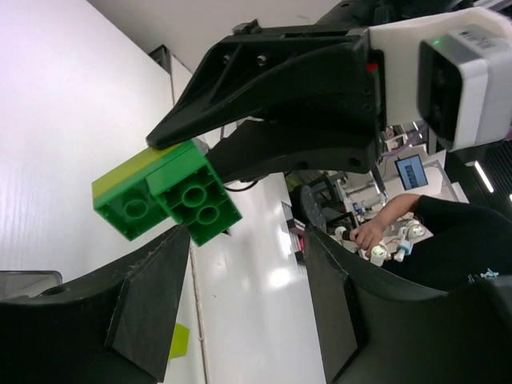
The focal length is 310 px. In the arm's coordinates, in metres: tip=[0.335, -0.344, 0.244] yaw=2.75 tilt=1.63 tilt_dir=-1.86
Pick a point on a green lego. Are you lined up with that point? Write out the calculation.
Green lego: pixel (161, 184)
Where the gripper would land if lowered straight down: left of the picture
Error right in the picture ≈ -0.032 m (as if seen from straight overhead; perspective puts the point's pixel right of the landing spot)
Error up in the picture ≈ 0.020 m
Picture right, in the arm's axes = (cos(yaw), sin(yaw)) = (cos(2.75), sin(2.75)) = (-0.924, 0.382)
Picture up, in the arm's axes = (-sin(yaw), cos(yaw)) = (-0.382, -0.924)
Move = error right · picture right + error up · picture up = -0.032 · (-0.924, 0.382) + 0.020 · (-0.382, -0.924) = (0.022, -0.031) m
New position = tip + move = (0.335, -0.344) + (0.022, -0.031) = (0.357, -0.375) m
Length of the move = √(0.022² + (-0.031)²) = 0.038 m
Lined up (within 0.02 m)? 0.038 ≥ 0.02, so no
